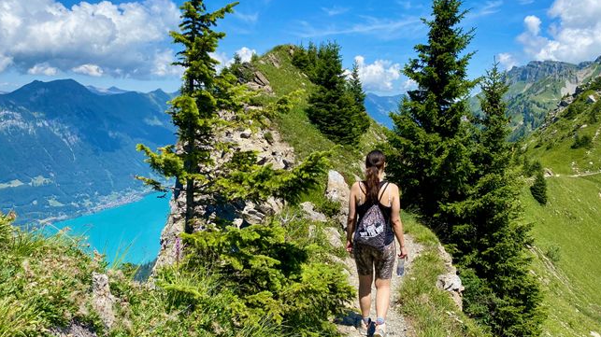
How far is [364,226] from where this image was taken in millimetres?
6303

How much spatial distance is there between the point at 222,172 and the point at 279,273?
3131mm

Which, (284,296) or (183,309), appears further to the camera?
(284,296)

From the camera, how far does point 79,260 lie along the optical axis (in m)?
5.24

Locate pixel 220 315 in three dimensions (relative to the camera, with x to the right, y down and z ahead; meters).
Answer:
(-1.35, 2.48, 5.86)

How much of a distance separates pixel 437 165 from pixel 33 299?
16.5 m

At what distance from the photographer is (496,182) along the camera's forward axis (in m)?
17.1

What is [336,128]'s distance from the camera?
3224 centimetres

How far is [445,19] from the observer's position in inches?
727

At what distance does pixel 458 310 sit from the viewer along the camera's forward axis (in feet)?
39.4

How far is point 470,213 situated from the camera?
17069mm

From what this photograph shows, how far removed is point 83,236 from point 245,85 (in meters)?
4.55

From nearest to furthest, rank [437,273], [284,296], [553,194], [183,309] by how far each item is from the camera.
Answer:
[183,309], [284,296], [437,273], [553,194]

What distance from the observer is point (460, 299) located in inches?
521

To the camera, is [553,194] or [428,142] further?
[553,194]

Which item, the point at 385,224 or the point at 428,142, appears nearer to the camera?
the point at 385,224

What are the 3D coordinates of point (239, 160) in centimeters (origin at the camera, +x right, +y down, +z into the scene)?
(-140, -20, 805)

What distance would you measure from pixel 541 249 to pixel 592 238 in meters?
26.8

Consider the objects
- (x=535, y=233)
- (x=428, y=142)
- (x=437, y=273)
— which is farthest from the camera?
(x=535, y=233)

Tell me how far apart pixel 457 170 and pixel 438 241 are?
3656 mm

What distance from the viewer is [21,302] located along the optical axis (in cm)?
370

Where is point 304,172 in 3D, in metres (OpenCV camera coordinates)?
(0.08, 0.07, 6.97)

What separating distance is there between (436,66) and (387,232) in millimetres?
15450
